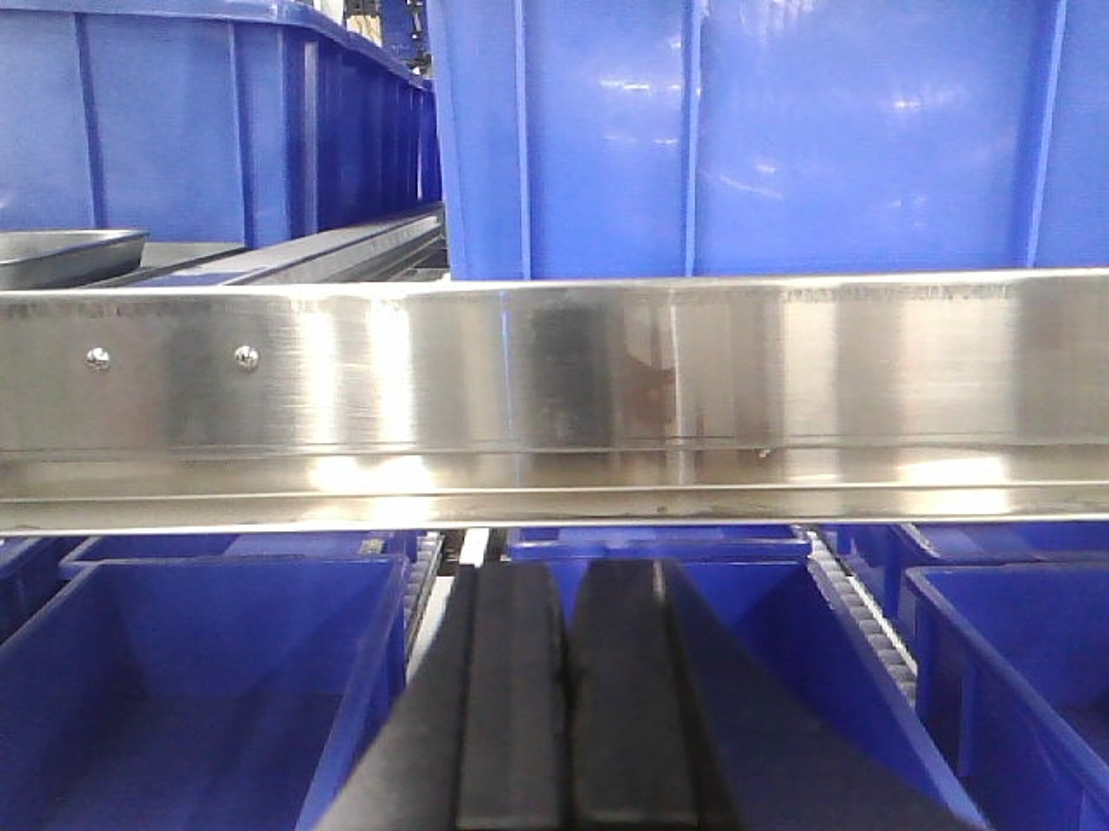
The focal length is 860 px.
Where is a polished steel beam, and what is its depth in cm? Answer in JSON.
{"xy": [945, 397], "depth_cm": 33.0}
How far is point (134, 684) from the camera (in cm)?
92.4
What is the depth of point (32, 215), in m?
0.594
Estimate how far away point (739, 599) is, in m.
0.952
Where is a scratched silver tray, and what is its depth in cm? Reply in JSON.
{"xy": [110, 250], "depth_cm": 48.7}
